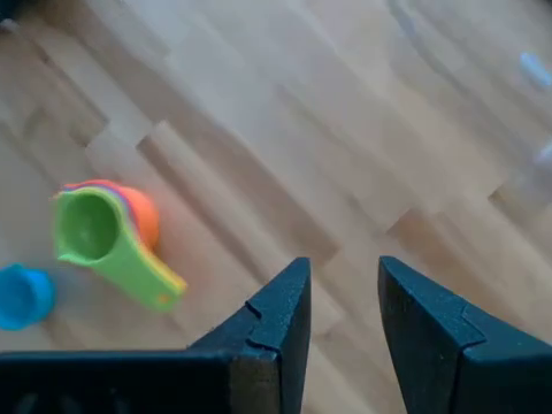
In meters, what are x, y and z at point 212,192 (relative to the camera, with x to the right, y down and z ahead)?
(-0.065, -0.015, 0.398)

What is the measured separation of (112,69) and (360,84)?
0.891ft

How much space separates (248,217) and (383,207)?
137mm

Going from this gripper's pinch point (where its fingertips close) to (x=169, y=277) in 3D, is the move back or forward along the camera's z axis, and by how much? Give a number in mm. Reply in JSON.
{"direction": "forward", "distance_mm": 238}

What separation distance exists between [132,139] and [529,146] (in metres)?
0.408

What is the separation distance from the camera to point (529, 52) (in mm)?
342

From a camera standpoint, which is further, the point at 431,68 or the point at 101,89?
the point at 101,89

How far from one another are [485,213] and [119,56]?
42.1 cm

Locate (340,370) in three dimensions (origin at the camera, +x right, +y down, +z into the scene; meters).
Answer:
(0.065, 0.163, 0.364)

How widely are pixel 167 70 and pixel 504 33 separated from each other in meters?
0.350

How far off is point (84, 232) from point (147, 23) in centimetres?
23.5

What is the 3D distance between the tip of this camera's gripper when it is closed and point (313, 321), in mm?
282

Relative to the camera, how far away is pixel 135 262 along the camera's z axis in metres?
0.343

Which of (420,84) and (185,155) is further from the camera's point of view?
(185,155)

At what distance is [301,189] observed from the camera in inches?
14.97

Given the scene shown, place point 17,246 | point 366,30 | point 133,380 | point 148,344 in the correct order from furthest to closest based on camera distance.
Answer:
point 17,246, point 148,344, point 366,30, point 133,380

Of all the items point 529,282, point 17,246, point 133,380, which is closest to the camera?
point 133,380

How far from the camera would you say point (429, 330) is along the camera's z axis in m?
0.067

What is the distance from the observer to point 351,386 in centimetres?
36.2

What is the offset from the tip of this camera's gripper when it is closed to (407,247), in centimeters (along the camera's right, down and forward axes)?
(10.9, 2.1, 25.0)

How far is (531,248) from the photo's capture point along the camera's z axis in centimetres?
33.5

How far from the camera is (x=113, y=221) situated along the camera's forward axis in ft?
1.197

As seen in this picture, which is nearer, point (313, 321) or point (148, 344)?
point (313, 321)

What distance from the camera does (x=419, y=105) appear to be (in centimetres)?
36.1

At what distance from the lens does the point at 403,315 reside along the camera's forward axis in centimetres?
8.1

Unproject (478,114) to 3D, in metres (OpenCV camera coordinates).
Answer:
(0.201, -0.092, 0.350)

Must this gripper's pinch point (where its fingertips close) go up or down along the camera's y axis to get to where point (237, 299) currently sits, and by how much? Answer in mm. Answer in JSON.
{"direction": "down", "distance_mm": 76}
